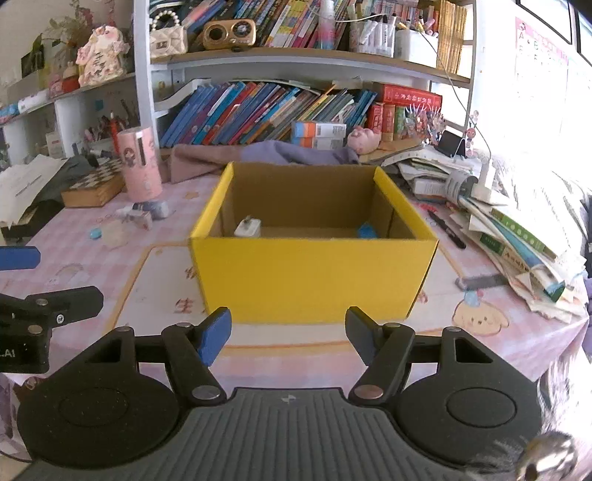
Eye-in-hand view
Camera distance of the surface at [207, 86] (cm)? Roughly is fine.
68
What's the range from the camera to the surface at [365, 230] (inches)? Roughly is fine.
16
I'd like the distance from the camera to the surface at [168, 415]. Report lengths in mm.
45
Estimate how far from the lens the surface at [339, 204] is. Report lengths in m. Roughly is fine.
0.45
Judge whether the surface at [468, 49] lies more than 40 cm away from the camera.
yes
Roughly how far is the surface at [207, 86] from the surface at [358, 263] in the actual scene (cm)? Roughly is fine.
71
